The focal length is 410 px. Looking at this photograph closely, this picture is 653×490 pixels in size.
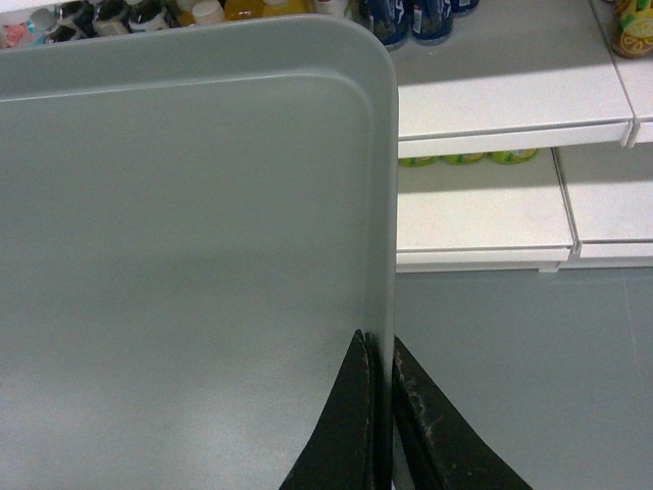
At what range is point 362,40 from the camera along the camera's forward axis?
0.406 feet

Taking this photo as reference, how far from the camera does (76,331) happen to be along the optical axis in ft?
0.391

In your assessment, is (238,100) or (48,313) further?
(238,100)

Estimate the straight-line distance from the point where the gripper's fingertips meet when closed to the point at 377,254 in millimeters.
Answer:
23

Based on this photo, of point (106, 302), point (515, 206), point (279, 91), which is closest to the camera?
point (106, 302)

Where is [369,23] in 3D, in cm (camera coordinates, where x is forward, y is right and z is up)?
(67.2, 5.9, 38.0)

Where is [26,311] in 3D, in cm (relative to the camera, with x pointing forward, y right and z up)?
(12.7, -9.6, -1.8)

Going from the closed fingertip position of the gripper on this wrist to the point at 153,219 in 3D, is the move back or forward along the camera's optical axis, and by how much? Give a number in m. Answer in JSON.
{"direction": "forward", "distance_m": 0.026}

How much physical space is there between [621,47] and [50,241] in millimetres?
756

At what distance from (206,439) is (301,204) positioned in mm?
68

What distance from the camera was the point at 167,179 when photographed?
5.29 inches

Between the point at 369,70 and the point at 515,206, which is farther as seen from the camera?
the point at 515,206

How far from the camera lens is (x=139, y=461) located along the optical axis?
0.102 metres

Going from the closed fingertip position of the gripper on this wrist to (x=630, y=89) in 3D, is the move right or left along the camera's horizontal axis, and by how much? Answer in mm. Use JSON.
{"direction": "right", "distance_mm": 413}

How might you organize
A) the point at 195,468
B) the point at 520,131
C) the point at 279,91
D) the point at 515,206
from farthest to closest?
the point at 515,206 → the point at 520,131 → the point at 279,91 → the point at 195,468

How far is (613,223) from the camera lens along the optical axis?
765mm

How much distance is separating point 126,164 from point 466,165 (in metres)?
0.842

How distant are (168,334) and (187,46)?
97 millimetres

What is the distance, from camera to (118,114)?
5.93 inches

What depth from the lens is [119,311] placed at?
0.118m

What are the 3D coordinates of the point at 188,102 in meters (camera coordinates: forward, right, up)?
(0.147, -0.053, 0.055)

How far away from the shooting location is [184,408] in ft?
0.342

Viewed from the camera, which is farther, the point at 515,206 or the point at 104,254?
the point at 515,206

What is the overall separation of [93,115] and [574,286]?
96.8 cm

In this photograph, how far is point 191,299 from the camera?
0.373 ft

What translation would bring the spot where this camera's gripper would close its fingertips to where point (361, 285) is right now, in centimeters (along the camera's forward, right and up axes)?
(0.7, -0.2, 1.4)
